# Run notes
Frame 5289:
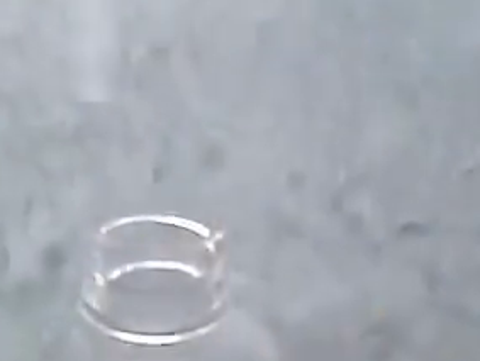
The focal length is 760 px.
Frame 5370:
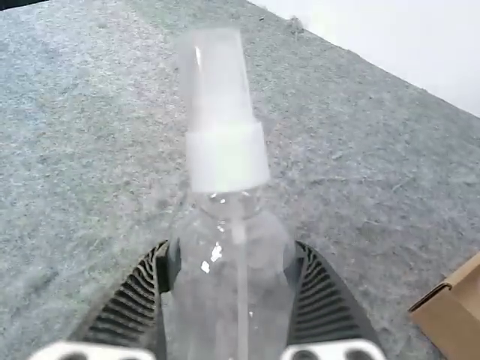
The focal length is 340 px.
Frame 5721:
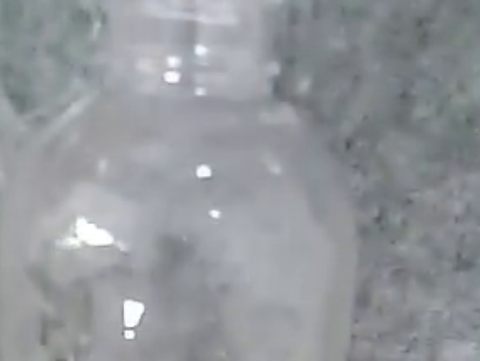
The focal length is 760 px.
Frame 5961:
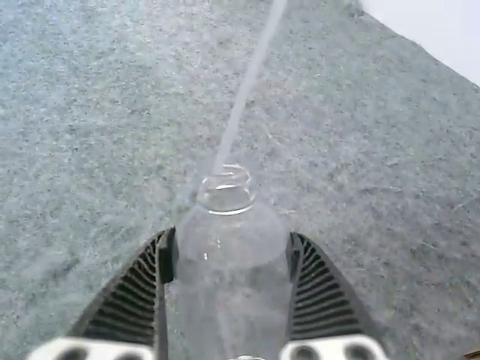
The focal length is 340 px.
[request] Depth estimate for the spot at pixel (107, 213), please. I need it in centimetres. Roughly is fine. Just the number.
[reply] 24
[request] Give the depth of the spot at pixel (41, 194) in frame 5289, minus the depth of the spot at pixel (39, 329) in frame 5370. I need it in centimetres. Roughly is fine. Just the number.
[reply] 7
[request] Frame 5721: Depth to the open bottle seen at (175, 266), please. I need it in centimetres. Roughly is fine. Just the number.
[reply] 13
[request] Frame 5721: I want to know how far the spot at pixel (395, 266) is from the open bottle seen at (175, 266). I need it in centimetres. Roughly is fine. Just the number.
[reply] 5
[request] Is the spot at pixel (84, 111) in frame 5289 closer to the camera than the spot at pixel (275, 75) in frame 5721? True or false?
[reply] false
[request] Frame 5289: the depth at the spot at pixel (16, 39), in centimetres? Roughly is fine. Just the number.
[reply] 33
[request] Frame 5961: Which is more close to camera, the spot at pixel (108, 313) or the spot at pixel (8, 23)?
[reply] spot at pixel (108, 313)
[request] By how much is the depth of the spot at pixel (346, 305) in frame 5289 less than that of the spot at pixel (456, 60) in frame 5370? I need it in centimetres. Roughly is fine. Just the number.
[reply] 16
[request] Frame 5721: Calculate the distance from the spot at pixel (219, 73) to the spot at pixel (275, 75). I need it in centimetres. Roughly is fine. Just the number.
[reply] 1
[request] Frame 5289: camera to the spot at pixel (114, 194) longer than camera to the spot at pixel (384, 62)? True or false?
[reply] false
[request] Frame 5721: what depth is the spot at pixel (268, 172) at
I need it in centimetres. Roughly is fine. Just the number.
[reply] 13
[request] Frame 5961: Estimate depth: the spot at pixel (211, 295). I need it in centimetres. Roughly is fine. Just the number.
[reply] 19
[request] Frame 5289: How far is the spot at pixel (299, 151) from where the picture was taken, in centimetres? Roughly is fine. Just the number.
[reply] 31
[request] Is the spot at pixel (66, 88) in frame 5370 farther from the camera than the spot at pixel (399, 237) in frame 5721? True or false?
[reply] true
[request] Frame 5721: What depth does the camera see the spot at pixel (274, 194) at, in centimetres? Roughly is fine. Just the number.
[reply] 13
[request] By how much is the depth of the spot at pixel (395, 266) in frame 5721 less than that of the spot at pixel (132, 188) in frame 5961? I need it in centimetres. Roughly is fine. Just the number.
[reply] 10
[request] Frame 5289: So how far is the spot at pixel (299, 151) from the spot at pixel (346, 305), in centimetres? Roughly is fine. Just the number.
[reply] 7
